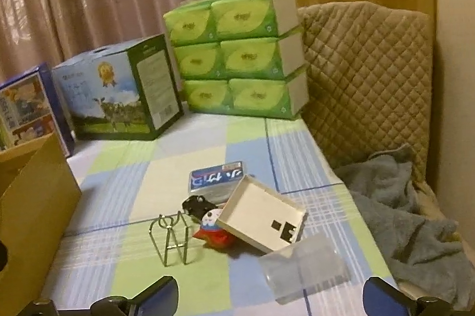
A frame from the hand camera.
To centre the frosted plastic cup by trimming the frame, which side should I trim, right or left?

left

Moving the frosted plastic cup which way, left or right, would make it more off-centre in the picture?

right

